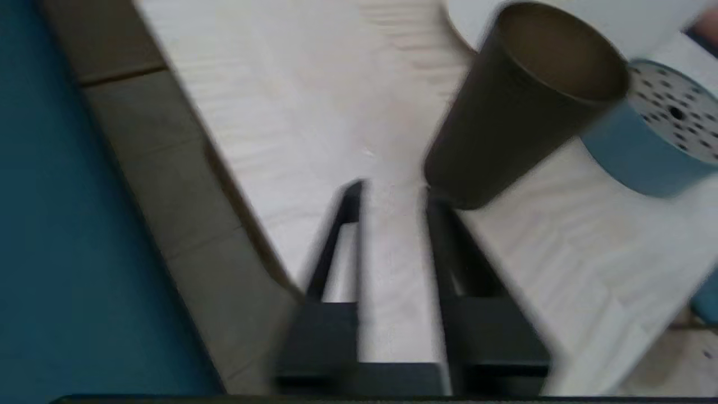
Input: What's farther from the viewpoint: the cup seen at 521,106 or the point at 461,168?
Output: the point at 461,168
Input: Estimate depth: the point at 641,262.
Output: 29 cm
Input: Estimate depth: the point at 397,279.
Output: 23 cm
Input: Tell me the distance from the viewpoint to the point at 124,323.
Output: 46 cm
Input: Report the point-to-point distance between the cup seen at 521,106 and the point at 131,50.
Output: 140 cm
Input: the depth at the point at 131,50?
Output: 120 cm
